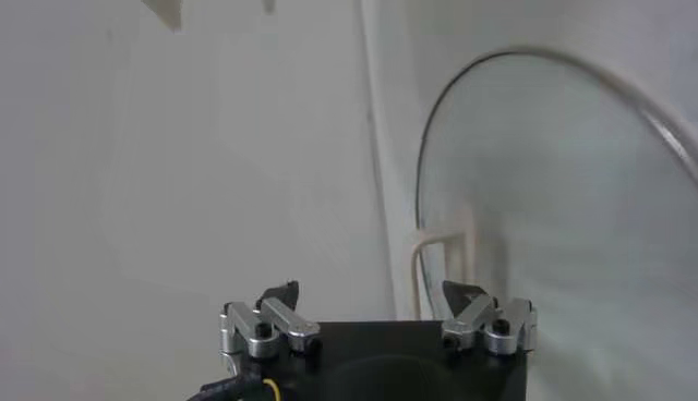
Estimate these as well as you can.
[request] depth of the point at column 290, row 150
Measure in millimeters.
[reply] 501
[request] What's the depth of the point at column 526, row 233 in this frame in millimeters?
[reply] 213
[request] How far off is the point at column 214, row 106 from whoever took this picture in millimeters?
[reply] 474
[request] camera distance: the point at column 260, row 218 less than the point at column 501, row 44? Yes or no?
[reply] No.
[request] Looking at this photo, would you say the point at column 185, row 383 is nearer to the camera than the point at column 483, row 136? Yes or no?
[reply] No.
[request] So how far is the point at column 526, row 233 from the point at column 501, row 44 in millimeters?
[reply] 113
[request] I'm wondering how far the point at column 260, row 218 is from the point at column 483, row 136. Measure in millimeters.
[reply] 351
